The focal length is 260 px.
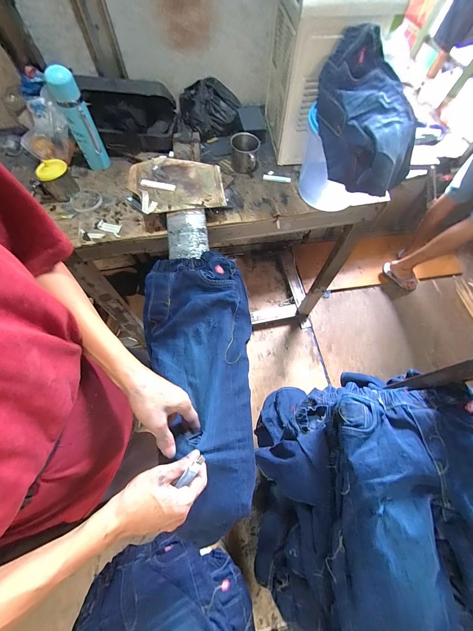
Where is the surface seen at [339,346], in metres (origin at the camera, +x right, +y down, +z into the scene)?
(0.603, 0.178, 1.520)

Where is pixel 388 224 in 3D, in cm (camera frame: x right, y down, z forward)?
(102.2, -61.2, 174.9)

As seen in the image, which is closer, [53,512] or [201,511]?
[53,512]

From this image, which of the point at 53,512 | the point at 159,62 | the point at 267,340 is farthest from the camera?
the point at 267,340

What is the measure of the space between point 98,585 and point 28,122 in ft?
4.468

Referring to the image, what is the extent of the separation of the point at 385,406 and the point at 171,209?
700 millimetres

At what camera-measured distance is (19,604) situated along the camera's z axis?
0.258m

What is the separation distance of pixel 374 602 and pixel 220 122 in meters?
1.241

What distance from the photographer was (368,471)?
0.518 metres

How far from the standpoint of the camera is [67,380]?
286 mm

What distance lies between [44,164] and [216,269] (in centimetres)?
56.5

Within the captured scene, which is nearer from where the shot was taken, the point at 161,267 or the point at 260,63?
the point at 161,267

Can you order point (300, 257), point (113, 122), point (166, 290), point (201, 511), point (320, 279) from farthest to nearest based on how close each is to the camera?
point (300, 257) → point (320, 279) → point (113, 122) → point (166, 290) → point (201, 511)

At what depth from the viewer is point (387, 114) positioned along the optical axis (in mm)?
548

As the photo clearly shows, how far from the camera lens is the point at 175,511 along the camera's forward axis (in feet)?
1.099

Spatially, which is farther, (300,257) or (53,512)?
(300,257)

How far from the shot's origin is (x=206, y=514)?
0.423 meters

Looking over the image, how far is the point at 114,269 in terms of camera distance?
5.336 feet

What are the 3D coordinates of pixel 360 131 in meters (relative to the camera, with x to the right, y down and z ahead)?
(0.251, -0.374, 0.529)

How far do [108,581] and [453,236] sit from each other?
197.1cm

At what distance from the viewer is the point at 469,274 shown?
1764mm

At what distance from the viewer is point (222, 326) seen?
1.710 ft

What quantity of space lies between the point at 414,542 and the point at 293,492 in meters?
0.298
